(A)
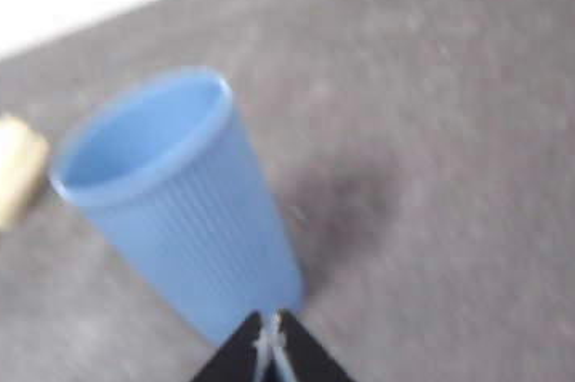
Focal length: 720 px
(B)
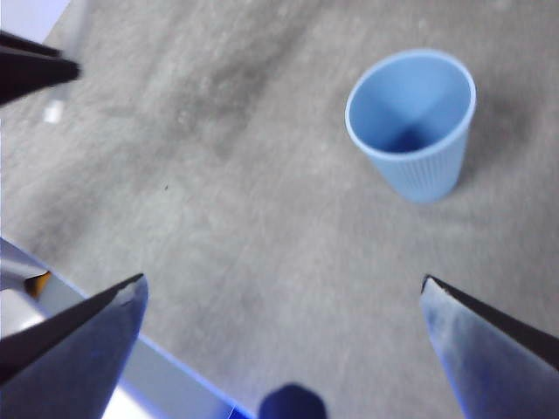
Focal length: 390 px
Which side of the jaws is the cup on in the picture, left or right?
right
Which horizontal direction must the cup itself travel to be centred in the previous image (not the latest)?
right
